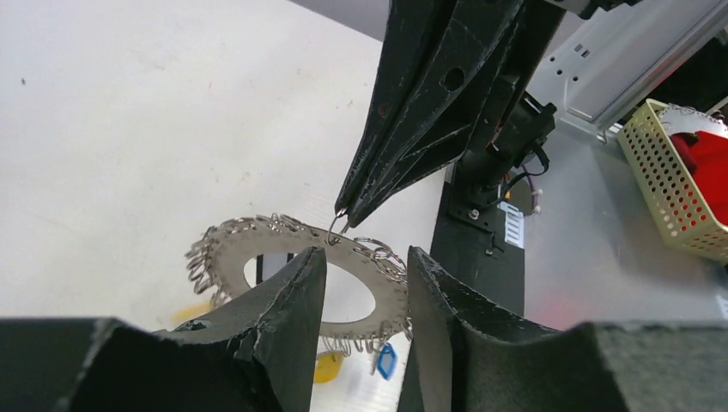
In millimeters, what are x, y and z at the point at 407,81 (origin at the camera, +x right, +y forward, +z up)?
(17, 162, 55)

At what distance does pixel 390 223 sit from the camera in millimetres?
464

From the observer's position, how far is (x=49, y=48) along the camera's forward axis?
45.3 cm

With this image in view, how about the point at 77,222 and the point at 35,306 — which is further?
the point at 77,222

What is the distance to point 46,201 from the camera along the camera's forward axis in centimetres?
35.5

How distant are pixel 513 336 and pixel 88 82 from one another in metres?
0.551

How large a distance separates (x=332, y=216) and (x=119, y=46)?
36.6cm

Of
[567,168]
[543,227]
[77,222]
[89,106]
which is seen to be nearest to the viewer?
[77,222]

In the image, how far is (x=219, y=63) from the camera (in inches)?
20.67

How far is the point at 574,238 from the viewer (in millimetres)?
551

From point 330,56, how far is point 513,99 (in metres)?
0.484

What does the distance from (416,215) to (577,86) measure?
0.236 m

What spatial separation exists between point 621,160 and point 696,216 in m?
0.178

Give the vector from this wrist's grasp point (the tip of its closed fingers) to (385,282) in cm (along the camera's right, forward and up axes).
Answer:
(1.1, 6.7, -2.4)

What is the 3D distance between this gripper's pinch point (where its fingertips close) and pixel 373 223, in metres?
0.307

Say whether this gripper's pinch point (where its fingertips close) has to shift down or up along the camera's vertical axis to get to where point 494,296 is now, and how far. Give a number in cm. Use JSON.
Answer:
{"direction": "down", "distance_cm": 8.6}

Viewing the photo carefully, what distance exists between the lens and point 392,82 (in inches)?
6.46

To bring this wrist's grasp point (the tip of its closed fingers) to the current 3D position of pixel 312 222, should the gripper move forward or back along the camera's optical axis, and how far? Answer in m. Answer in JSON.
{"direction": "forward", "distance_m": 0.283}

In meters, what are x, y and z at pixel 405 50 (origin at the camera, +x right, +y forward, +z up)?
(0.015, 0.156, 0.067)

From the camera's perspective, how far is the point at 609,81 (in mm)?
676

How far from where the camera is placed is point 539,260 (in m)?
0.504

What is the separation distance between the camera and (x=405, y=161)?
19.2cm

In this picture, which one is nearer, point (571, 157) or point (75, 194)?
point (75, 194)

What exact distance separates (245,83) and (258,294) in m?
0.489

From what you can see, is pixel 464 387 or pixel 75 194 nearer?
pixel 464 387

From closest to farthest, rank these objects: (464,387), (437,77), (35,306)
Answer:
(464,387) → (437,77) → (35,306)

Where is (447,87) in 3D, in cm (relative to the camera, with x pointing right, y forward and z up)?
(3.3, 15.5, 5.1)
